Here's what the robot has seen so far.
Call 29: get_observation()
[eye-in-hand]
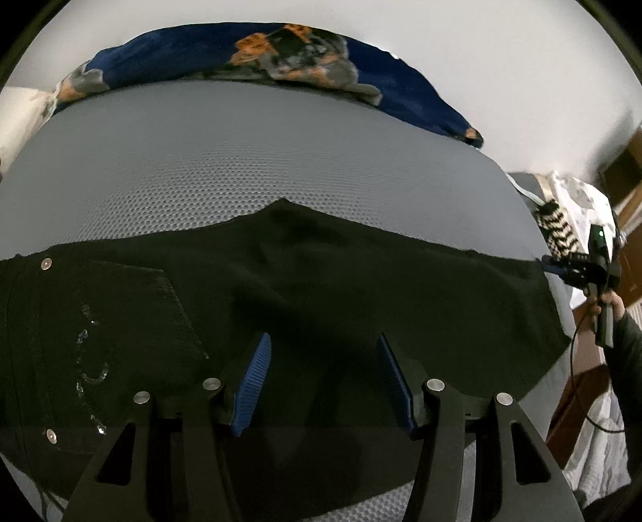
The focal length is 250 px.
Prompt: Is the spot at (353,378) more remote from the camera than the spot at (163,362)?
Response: yep

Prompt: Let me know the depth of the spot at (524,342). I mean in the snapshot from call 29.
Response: approximately 190 mm

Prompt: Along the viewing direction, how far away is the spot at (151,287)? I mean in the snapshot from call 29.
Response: approximately 132 mm

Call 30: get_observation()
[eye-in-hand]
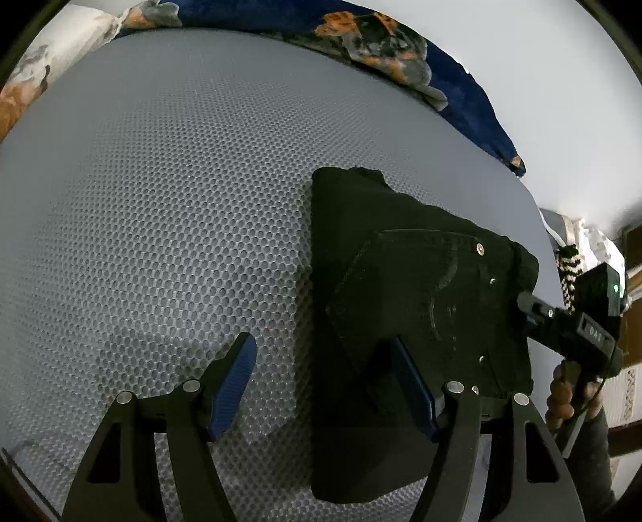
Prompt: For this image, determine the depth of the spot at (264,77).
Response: approximately 226 mm

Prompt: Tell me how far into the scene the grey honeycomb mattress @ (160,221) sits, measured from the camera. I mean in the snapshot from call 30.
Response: approximately 136 mm

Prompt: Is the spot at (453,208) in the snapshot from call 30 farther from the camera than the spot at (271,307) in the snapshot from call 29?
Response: yep

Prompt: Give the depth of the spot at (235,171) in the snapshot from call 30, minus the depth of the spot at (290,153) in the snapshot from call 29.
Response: -91 mm

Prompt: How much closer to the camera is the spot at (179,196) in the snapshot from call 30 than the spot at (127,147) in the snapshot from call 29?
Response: 47 mm

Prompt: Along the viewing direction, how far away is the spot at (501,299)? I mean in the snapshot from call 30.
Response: approximately 172 mm

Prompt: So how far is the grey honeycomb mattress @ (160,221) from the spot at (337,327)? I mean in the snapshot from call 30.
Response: approximately 130 mm

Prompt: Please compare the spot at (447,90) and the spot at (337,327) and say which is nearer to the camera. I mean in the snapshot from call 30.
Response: the spot at (337,327)

